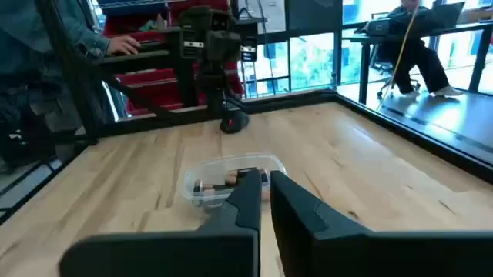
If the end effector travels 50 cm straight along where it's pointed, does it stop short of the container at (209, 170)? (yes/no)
no

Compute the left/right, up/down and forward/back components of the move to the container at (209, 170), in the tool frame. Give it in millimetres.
left 76 mm, down 158 mm, forward 312 mm

